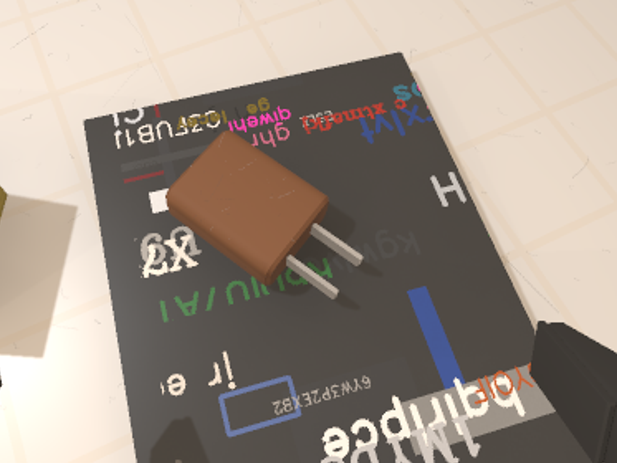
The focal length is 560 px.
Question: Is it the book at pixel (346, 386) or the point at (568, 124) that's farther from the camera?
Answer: the point at (568, 124)

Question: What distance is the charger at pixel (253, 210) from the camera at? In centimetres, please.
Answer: 16 cm

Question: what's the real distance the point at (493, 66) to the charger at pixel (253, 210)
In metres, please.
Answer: 0.13 m

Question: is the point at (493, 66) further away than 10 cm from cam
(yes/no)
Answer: yes

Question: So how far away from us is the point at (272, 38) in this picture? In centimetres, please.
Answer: 22 cm

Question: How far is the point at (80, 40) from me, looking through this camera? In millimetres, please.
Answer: 215 mm

